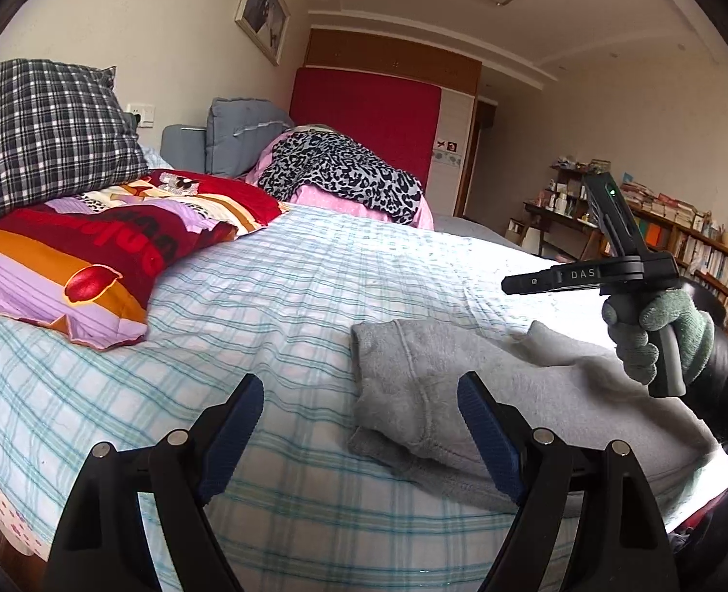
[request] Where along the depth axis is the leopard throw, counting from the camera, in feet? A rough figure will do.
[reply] 4 ft
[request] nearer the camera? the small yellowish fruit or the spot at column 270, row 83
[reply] Small yellowish fruit not found
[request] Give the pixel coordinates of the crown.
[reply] Not in frame
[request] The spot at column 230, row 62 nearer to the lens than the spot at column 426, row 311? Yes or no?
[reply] No
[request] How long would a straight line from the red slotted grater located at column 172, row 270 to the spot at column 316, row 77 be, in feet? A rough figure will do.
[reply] Not in the image
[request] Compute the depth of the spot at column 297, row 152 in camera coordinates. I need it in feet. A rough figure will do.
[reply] 4 ft
